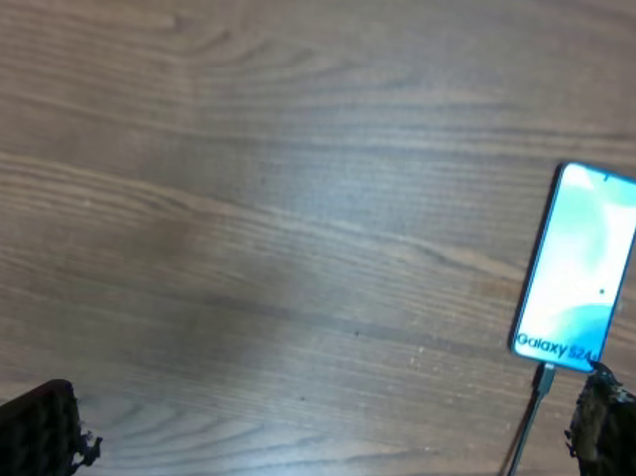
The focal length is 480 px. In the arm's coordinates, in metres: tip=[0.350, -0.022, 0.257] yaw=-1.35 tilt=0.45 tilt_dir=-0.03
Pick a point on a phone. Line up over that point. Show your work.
Phone: at (597, 200)
Spot straight below the gripper: (268, 276)
Offset right in the picture ≈ 0.255 m
Offset up in the picture ≈ 0.061 m
Picture right, in the arm's axes = (cos(yaw), sin(yaw)) = (cos(-1.35), sin(-1.35)) = (0.219, -0.976)
Picture up, in the arm's axes = (-sin(yaw), cos(yaw)) = (0.976, 0.219)
Move = offset right * picture right + offset up * picture up = 0.255 * (0.219, -0.976) + 0.061 * (0.976, 0.219) = (0.115, -0.236) m
Target = tip + move = (0.350, -0.022) + (0.115, -0.236) = (0.465, -0.258) m
Distance to move = sqrt(0.115^2 + (-0.236)^2) = 0.263 m
Already lined up (within 0.02 m)? 0.263 >= 0.02, so no
